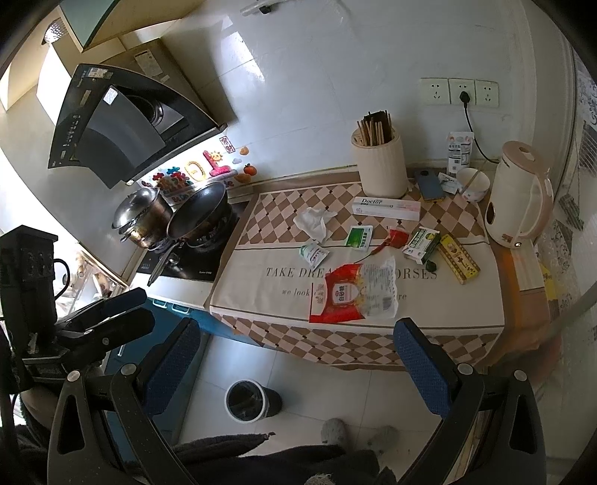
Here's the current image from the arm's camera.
Please report the distance between the lens and the point at (x=191, y=86). -> 585 mm.
Please report the distance between the lens and the dark bin seen at (x=247, y=401). -> 1032 mm.
Please report the distance between the lens and the point at (x=428, y=360). -> 75 mm.
